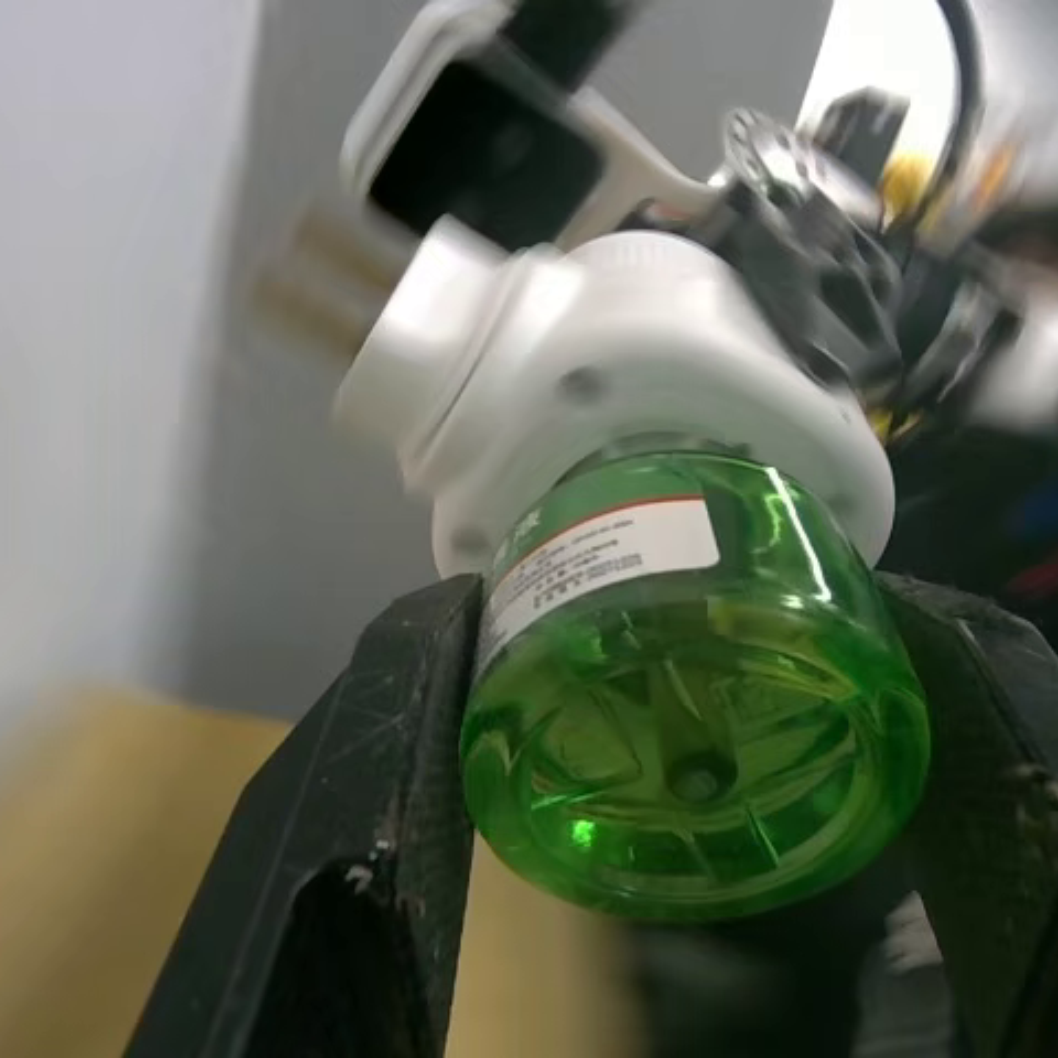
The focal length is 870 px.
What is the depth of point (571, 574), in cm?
7.6
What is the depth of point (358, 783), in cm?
6.2
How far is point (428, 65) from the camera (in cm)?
16.7
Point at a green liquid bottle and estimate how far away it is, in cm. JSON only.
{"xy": [697, 737], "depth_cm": 7.6}
